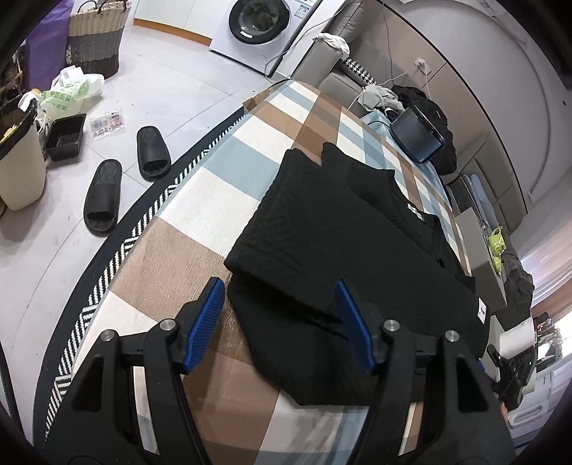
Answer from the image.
Input: I need the actual distance from the surface at 288,171 to the black ribbed knit garment at 343,258, not the on-screen one. Measure in m. Number only.
Output: 0.092
Input: What depth does the camera see the surface at 215,242 at (m)? Number only.
Output: 0.173
Input: How much distance separates the camera from the black ribbed knit garment at 343,258 (m)? Number only.
Output: 0.189
